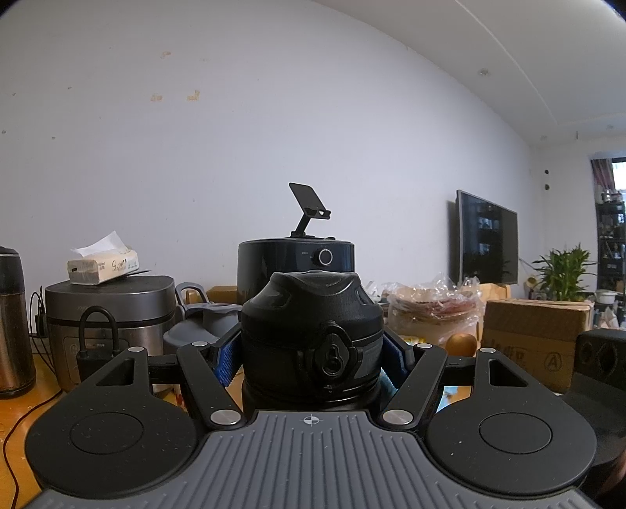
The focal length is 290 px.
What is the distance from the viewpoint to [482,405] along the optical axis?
0.200 feet

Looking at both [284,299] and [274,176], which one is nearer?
[284,299]

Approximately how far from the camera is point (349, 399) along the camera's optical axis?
100 mm

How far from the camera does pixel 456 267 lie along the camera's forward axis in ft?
5.17

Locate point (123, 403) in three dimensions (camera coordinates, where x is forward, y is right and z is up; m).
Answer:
(0.060, -0.051, -0.038)

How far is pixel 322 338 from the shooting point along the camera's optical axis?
0.09 meters

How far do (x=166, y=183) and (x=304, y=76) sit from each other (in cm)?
73.3

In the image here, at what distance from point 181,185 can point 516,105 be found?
2.67m

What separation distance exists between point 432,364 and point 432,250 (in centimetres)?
151.0

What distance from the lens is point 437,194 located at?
1474mm

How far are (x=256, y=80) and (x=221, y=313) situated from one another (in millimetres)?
1053

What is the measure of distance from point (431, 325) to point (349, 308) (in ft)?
2.11

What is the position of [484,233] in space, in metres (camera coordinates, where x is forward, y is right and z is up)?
(1.594, 1.094, 0.196)

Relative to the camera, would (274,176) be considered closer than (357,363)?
No

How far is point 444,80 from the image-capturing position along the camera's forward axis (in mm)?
1570

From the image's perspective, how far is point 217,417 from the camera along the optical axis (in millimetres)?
62

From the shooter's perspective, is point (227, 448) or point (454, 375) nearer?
point (227, 448)

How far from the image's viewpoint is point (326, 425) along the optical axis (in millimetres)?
61

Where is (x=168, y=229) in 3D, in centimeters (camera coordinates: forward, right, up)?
(84.3, -45.4, 11.1)

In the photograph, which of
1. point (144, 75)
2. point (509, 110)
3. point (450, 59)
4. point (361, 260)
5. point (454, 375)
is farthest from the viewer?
point (509, 110)

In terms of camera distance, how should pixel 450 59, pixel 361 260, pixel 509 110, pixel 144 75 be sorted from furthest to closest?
pixel 509 110
pixel 450 59
pixel 361 260
pixel 144 75

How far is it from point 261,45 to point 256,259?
980mm

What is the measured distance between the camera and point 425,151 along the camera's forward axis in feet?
4.68
